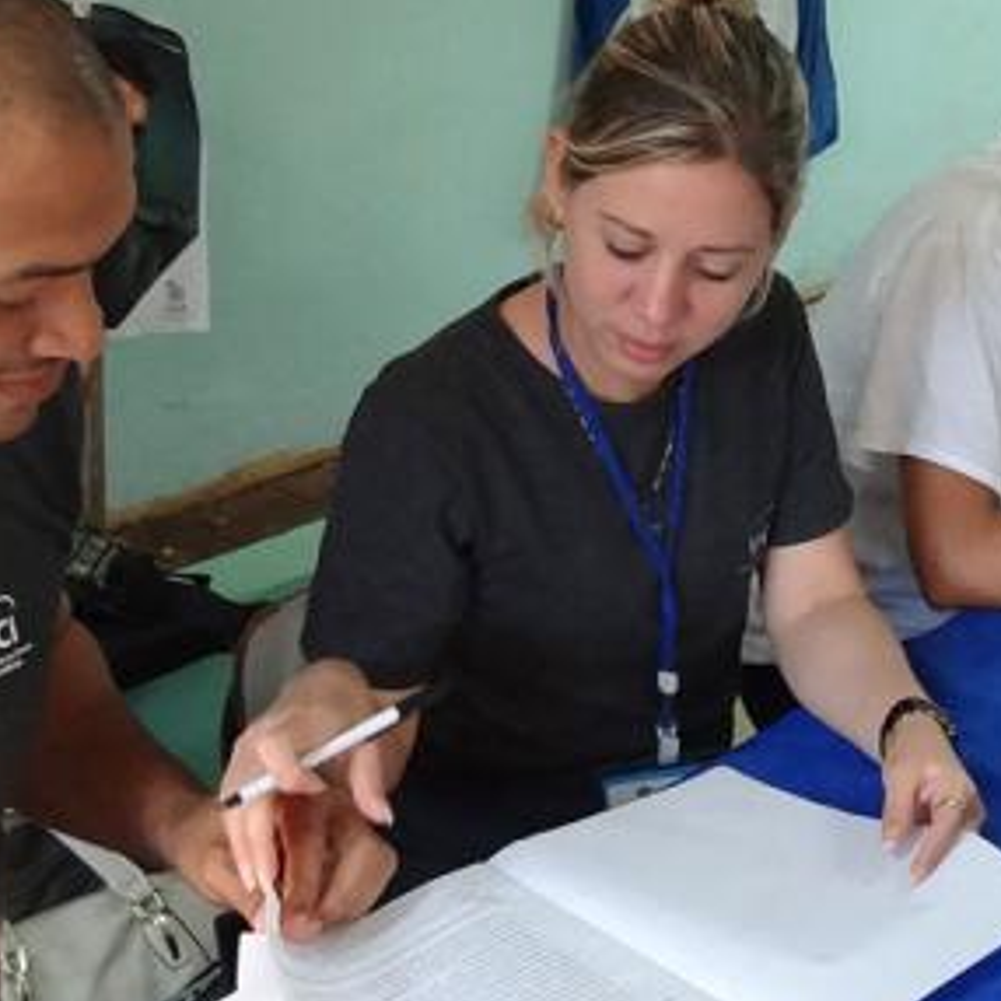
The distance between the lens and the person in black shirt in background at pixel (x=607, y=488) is 1.63 m.
